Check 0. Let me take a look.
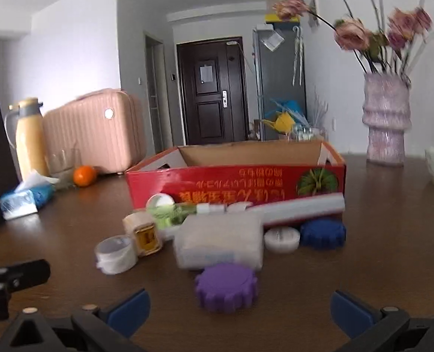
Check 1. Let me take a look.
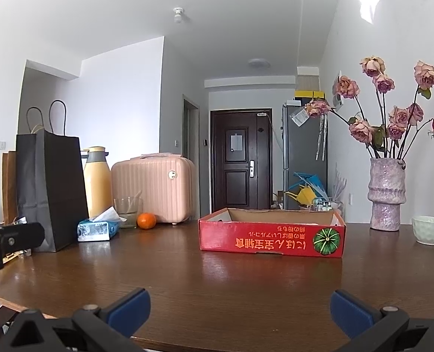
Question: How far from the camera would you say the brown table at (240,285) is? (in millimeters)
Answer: 410

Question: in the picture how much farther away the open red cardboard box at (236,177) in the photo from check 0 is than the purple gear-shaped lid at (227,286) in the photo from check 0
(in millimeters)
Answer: 172

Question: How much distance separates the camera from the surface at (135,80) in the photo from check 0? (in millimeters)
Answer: 3147

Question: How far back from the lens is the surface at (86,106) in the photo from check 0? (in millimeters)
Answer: 694

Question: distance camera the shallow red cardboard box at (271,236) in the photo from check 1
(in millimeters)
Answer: 564

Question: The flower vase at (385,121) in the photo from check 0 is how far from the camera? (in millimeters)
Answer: 580

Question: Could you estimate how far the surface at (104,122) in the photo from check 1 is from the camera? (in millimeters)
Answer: 3361

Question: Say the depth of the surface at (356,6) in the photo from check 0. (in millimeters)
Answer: 1153

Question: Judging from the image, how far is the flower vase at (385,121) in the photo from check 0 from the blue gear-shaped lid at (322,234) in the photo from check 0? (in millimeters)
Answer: 472

